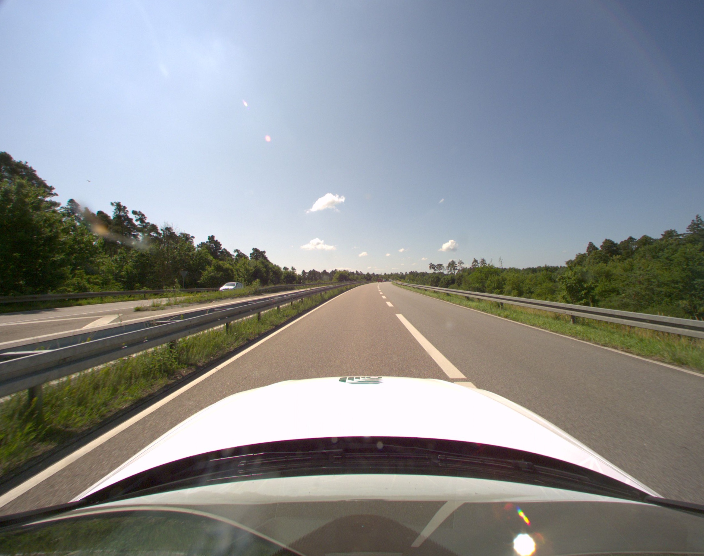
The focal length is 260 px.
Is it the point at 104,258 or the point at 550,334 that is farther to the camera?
the point at 104,258

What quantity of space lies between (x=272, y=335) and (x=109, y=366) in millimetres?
3845

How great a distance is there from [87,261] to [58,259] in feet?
39.1

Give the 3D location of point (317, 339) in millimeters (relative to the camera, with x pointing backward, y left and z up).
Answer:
(-6631, 991, -1565)

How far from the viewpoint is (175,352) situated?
4612mm

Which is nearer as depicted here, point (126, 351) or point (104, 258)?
point (126, 351)

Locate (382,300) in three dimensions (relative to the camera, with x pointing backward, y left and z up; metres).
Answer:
(-17.94, -1.73, -1.65)

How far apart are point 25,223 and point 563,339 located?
2562 cm

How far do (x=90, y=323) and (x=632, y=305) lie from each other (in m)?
45.3

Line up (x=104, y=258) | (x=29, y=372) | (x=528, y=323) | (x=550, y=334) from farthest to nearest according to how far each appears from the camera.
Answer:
(x=104, y=258) > (x=528, y=323) > (x=550, y=334) > (x=29, y=372)

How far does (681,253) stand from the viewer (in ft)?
99.6

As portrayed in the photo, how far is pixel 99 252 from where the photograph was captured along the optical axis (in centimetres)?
3040

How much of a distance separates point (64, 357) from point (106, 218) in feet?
250

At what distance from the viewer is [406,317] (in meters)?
10.2

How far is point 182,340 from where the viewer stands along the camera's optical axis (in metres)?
4.54

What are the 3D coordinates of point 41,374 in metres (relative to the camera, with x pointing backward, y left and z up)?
(-2.59, 3.11, -0.95)

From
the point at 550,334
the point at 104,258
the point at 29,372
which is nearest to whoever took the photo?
the point at 29,372

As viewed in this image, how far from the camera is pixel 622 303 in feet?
103

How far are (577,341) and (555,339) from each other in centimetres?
42

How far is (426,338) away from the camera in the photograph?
6.60 metres

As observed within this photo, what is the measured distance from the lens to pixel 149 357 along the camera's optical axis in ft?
13.8

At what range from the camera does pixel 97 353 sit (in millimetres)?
3192

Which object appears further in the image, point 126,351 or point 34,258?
point 34,258
